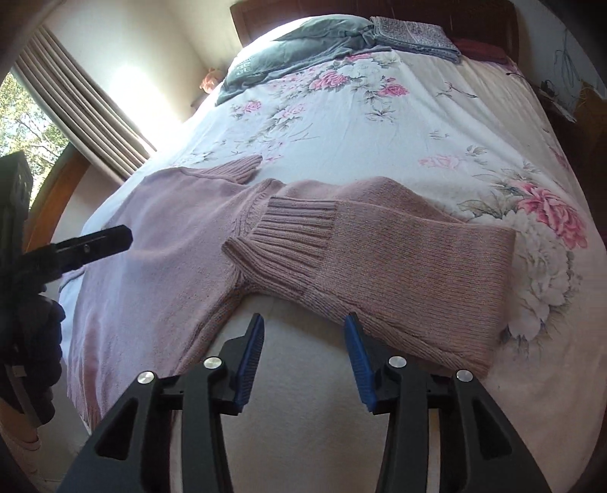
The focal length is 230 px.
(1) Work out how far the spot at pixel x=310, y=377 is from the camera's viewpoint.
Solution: 5.4 inches
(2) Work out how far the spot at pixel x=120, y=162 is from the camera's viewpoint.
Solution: 36.6 inches
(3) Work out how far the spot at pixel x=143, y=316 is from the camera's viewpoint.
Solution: 8.1 inches
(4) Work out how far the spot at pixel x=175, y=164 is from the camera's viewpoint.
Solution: 24.9 inches
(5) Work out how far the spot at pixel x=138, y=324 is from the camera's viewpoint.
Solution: 8.1 inches
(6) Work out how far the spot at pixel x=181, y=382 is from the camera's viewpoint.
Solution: 2.6 inches
